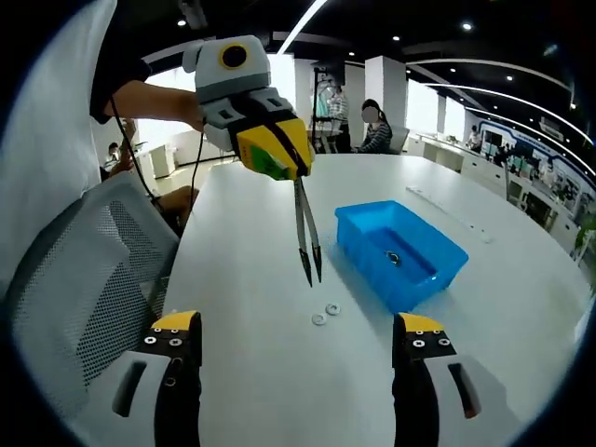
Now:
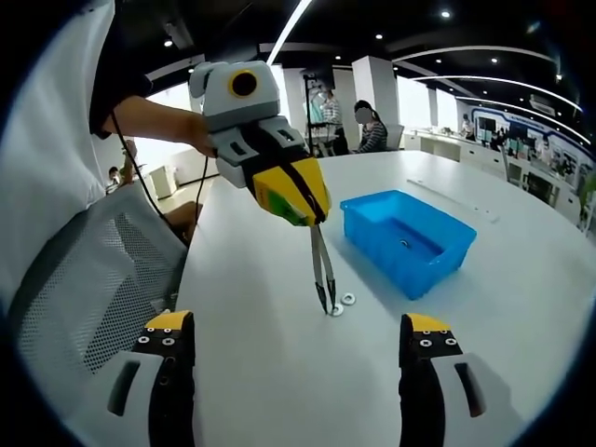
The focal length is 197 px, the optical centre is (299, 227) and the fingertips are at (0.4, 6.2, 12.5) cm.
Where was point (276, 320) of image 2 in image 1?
[262, 322]
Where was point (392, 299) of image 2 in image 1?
[377, 314]
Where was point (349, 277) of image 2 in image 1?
[337, 287]
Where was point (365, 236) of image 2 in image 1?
[357, 246]
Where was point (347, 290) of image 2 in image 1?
[333, 300]
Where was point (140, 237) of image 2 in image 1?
[132, 224]
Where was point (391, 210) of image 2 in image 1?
[386, 221]
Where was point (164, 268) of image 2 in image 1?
[155, 257]
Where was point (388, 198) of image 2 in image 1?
[384, 209]
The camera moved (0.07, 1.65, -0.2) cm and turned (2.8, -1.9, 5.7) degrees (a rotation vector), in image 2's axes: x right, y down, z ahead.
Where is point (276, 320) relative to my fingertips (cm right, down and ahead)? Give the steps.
In image 1: (262, 322)
Lens distortion: too large to triangulate
Estimated depth ≈ 17.6 cm
Right of the camera ≈ -2.3 cm
Down from the camera ≈ 9.1 cm
Offset = (right, down, depth) − fingertips = (-2.3, 9.1, 17.6) − (0.4, 6.2, 12.5) = (-2.7, 2.9, 5.1) cm
Would the fingertips close on that exact spot? no
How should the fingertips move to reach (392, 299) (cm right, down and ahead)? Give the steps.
In image 1: (377, 314)
Lens distortion: significant, but it mostly cancels in the depth
Corrected for the turn = (377, 314) rotated by (-2.8, 1.9, -5.7) degrees = (396, 318)
Parallax in y = 318 − 299 = 19 px
Pixels from centre = 318 − 227 = 91 px
Depth = (focal length × move down − pixels from centre × move ahead) / parallax = (197 × 1.65 − 91 × (-0.2)) / 19 = (325.05 − (-18.2)) / 19 = 343.25 / 19 = 18.1 cm
Right of the camera ≈ 9.8 cm
Down from the camera ≈ 7.6 cm
Offset = (right, down, depth) − fingertips = (9.8, 7.6, 18.1) − (0.4, 6.2, 12.5) = (9.4, 1.4, 5.6) cm
Would the fingertips close on that exact spot? no
